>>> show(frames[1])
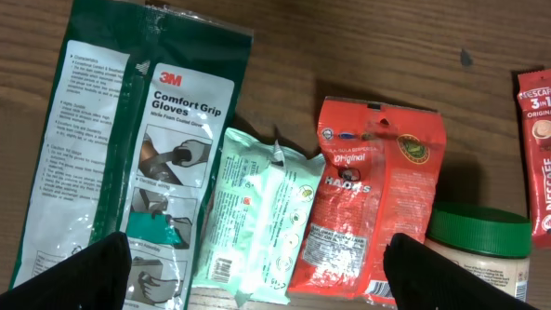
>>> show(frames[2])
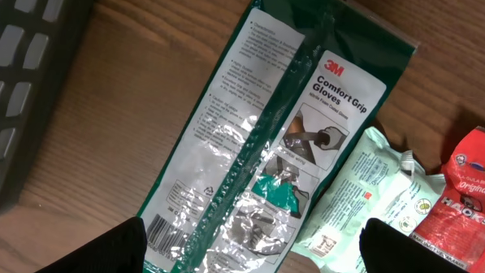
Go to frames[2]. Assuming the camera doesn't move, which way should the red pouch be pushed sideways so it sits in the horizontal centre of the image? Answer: left
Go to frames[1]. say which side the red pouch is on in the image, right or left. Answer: right
